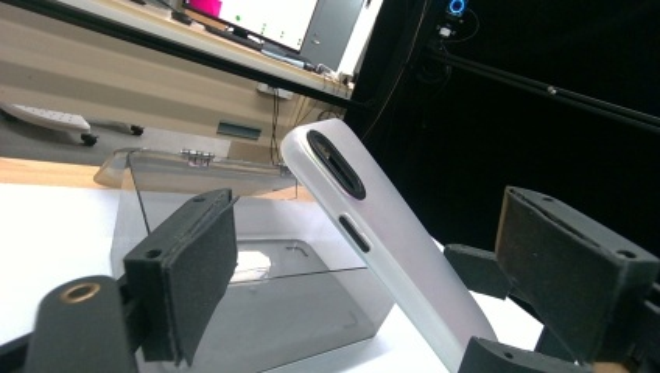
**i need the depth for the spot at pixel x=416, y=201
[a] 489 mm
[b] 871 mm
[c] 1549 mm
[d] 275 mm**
[c] 1549 mm

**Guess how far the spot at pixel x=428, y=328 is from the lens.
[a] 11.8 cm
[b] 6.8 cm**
[a] 11.8 cm

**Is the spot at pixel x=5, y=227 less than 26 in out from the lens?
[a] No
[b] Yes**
[b] Yes

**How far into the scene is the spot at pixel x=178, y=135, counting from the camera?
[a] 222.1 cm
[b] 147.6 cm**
[a] 222.1 cm

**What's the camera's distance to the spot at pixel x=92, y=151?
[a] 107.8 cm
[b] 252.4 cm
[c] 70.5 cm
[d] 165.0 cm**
[d] 165.0 cm

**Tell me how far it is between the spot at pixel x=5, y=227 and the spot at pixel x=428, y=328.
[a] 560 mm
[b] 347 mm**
[b] 347 mm

